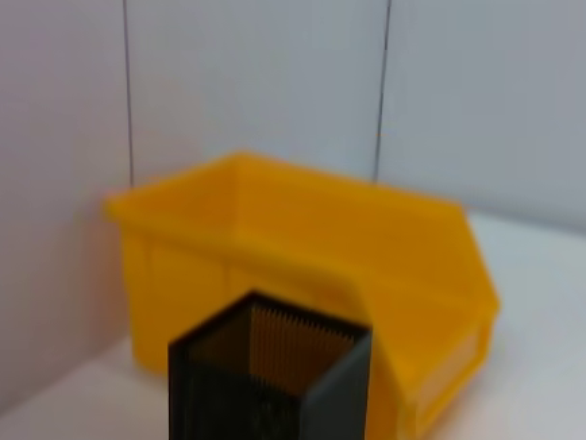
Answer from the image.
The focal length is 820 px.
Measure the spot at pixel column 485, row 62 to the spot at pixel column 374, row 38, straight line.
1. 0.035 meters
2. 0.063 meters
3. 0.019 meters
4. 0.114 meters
4
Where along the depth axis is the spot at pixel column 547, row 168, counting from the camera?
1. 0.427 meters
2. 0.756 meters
2
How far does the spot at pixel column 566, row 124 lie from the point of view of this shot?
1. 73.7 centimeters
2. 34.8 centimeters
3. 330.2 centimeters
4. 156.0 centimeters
1
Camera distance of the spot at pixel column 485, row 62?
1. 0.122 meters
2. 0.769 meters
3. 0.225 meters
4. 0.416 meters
2
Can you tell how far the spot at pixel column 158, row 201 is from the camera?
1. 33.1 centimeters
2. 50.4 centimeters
2
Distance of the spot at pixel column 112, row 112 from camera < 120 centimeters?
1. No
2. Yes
2
